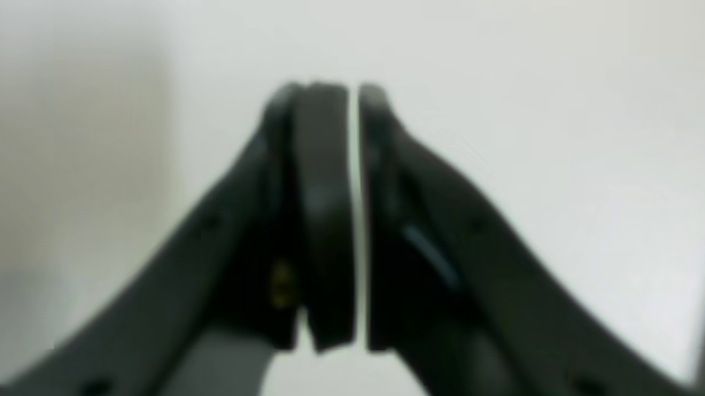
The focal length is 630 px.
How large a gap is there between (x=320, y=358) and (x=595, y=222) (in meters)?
0.104

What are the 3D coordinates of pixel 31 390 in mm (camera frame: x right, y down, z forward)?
(-29, 18, 58)

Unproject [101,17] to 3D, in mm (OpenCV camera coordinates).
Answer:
(-89, -64, 219)

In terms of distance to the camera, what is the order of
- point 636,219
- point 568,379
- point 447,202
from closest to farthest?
point 568,379 → point 447,202 → point 636,219

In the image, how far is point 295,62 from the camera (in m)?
0.217

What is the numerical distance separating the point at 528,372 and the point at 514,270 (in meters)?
0.017

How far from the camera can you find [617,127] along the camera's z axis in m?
0.213

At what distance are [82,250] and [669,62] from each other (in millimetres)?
212

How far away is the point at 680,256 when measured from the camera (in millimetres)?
213

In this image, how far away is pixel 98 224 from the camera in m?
0.221

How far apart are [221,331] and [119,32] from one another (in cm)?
17.5

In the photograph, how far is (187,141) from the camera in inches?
8.61

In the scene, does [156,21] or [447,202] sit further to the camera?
[156,21]

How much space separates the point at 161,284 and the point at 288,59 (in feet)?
0.508

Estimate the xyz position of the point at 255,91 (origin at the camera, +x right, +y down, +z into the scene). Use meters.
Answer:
(-0.034, -0.037, 0.217)

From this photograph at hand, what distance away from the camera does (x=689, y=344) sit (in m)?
0.214

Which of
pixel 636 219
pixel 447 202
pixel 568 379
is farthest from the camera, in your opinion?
pixel 636 219

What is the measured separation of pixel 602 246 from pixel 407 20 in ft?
0.333

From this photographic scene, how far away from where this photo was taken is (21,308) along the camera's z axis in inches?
8.77

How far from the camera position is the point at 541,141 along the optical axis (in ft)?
0.701

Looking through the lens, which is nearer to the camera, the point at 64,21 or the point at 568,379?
the point at 568,379

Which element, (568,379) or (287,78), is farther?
(287,78)

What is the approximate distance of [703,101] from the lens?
0.211 m
